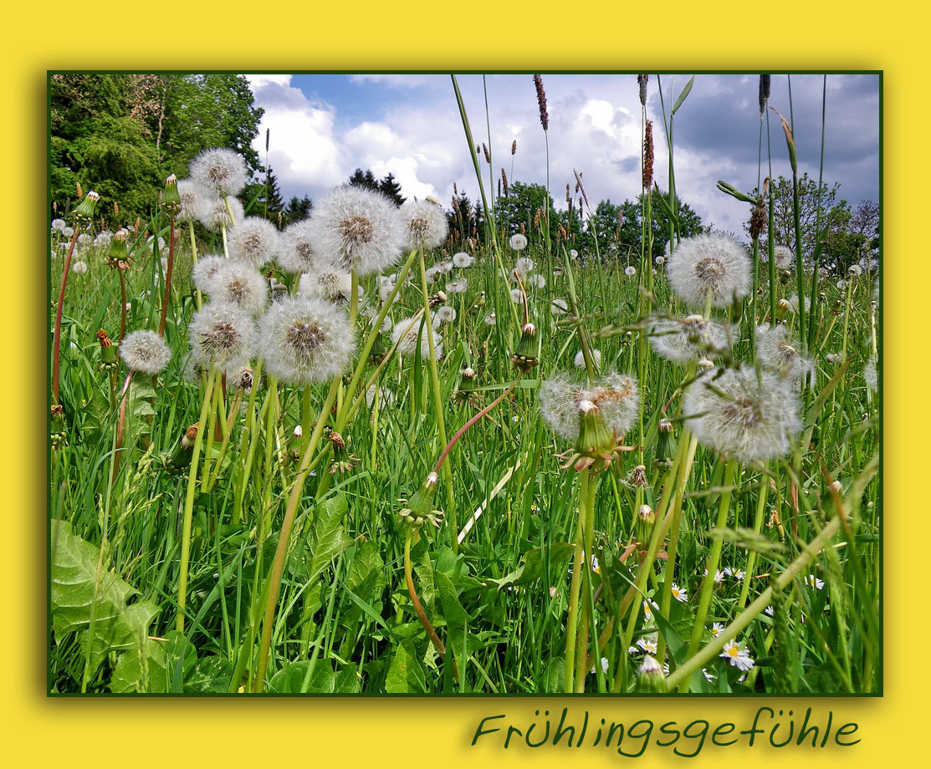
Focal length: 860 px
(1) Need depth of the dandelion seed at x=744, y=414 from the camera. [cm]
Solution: 32.9
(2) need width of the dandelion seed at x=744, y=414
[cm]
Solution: 4.6
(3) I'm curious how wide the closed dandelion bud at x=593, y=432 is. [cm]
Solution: 1.2
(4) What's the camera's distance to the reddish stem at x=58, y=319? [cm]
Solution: 50.6
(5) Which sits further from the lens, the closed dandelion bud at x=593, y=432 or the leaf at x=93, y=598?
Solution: leaf
